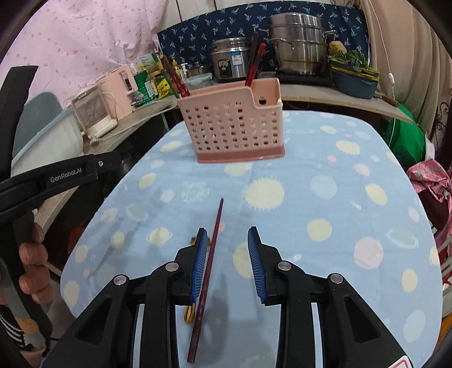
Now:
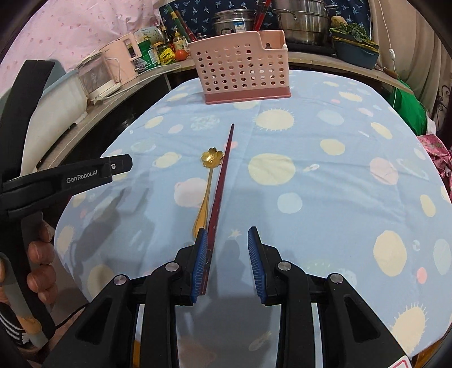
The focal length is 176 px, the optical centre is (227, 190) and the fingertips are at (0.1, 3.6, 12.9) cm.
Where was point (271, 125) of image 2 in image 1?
[260, 203]
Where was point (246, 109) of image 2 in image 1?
[237, 176]
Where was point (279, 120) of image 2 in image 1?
[269, 195]
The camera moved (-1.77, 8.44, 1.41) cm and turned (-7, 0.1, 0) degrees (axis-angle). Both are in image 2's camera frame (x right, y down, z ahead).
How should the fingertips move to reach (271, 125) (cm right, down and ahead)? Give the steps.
Same point in image 1: (260, 203)
Lens distortion: too large to triangulate
Depth ≈ 24.7 cm
Right of the camera ≈ 6.8 cm
Down from the camera ≈ -9.7 cm
Offset = (right, down, depth) - fingertips = (6.8, -9.7, 24.7) - (0.1, 3.6, 12.9) = (6.7, -13.3, 11.8) cm
Is that point where the fingertips would close? no
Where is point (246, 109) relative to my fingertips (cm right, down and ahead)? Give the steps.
Same point in image 1: (237, 176)
Lens distortion: too large to triangulate
Depth ≈ 29.3 cm
Right of the camera ≈ 3.5 cm
Down from the camera ≈ -14.6 cm
Offset = (right, down, depth) - fingertips = (3.5, -14.6, 29.3) - (0.1, 3.6, 12.9) = (3.4, -18.2, 16.4) cm
Is that point where the fingertips would close? no
